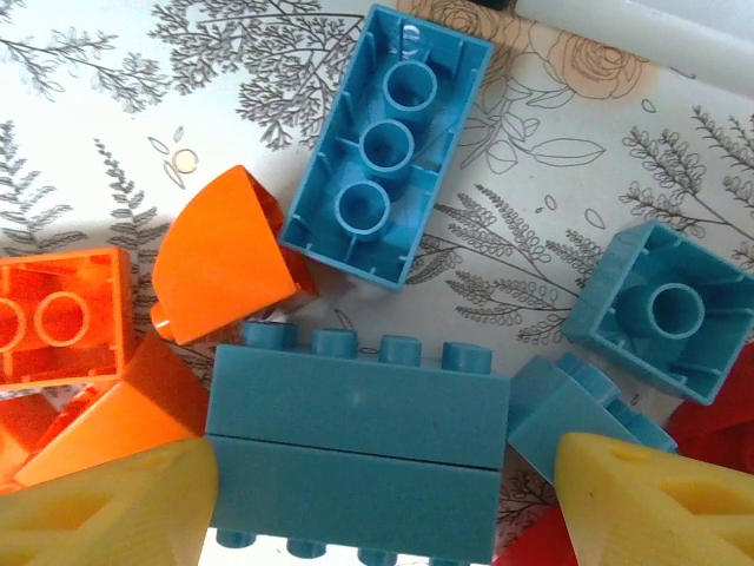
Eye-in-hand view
**Question:** how far r the fingers from the orange brick at (59, 318)
**Answer:** 8.4 centimetres away.

**Question:** How far to the side of the end effector does the small upturned blue brick at (666, 313) lie?
**Answer:** Around 7.0 centimetres right.

**Question:** How far into the scene is the small upturned blue brick at (666, 313), counting from the camera?
**Answer:** It's 11.2 centimetres away.

